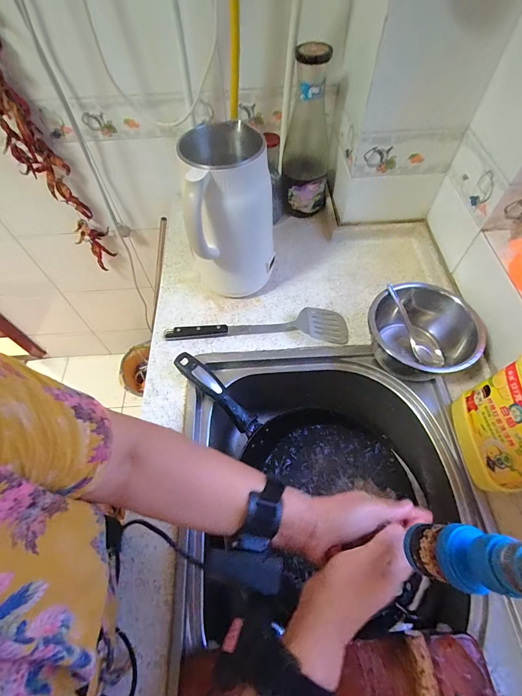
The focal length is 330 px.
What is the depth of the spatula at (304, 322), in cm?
63.0
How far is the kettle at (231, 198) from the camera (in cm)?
60.3
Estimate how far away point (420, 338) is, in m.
0.500
